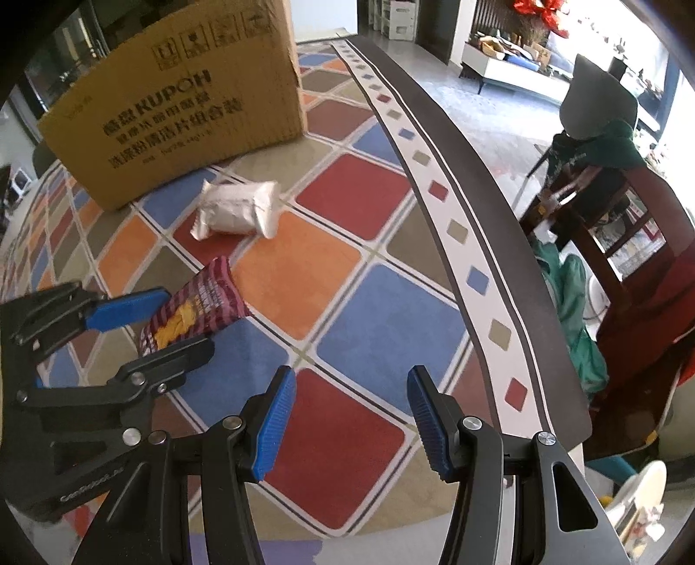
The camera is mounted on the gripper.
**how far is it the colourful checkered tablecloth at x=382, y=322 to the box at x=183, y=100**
8.5 inches

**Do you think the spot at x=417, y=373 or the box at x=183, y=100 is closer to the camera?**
the spot at x=417, y=373

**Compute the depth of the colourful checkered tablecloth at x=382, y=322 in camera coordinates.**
5.9 inches

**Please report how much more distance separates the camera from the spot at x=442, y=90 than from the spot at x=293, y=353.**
53.6 inches

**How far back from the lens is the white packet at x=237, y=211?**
6.0 inches

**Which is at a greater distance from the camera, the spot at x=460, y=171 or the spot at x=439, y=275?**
the spot at x=460, y=171

